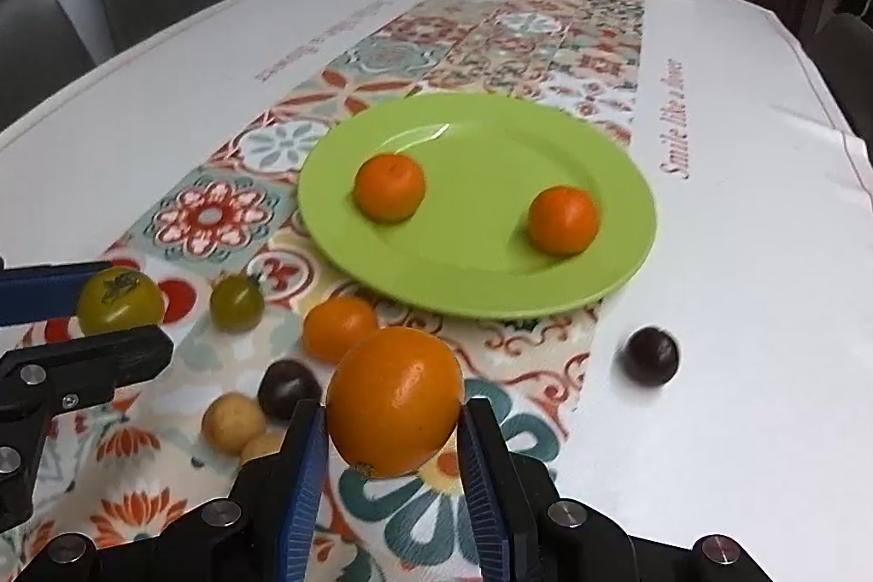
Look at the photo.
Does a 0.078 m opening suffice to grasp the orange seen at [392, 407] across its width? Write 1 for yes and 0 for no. 1
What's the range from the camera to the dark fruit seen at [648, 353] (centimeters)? 22.5 cm
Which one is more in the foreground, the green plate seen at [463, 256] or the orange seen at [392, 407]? the orange
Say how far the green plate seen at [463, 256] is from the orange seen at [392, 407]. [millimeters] 184 mm
